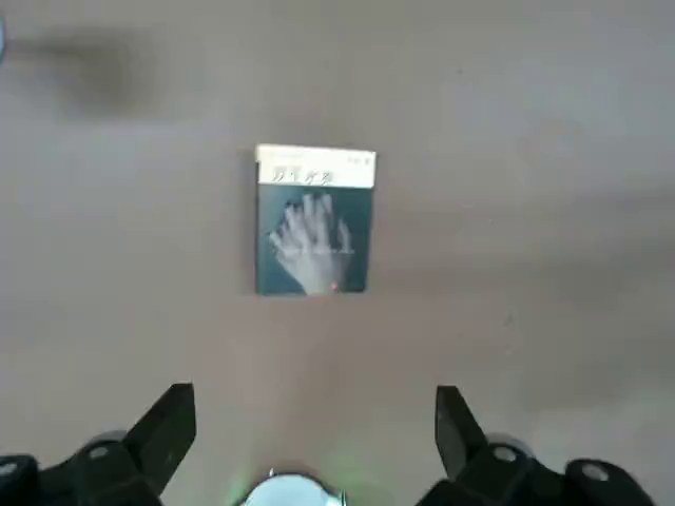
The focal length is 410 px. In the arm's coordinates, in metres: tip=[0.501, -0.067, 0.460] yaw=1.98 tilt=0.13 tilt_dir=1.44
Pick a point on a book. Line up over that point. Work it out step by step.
Book: at (314, 221)
Spot straight below the gripper: (303, 234)
Error right in the image ≈ 0.017 m
Error up in the image ≈ 0.018 m
Image right, in the arm's axes = (cos(yaw), sin(yaw)) = (cos(1.98), sin(1.98)) = (-0.398, 0.917)
Image up, in the arm's axes = (-sin(yaw), cos(yaw)) = (-0.917, -0.398)
Move = error right × image right + error up × image up = 0.017 × (-0.398, 0.917) + 0.018 × (-0.917, -0.398) = (-0.023, 0.008) m
Goal = tip + move = (0.501, -0.067) + (-0.023, 0.008) = (0.478, -0.059) m
Distance to move = √((-0.023)² + 0.008²) = 0.024 m
Already lined up (within 0.02 m)? 0.024 ≥ 0.02, so no
